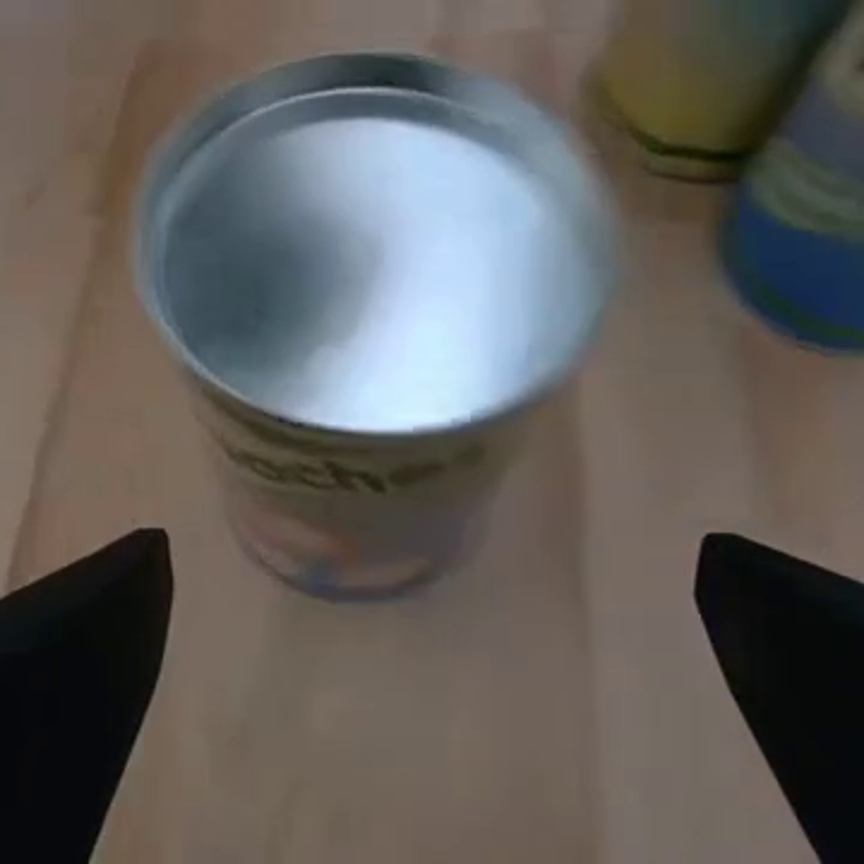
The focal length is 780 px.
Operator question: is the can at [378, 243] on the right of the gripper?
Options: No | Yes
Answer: No
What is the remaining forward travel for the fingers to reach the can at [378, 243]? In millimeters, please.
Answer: 17 mm
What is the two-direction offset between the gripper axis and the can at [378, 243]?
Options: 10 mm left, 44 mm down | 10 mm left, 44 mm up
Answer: 10 mm left, 44 mm up
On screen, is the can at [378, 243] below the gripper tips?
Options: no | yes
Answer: no
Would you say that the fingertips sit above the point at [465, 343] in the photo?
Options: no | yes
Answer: no
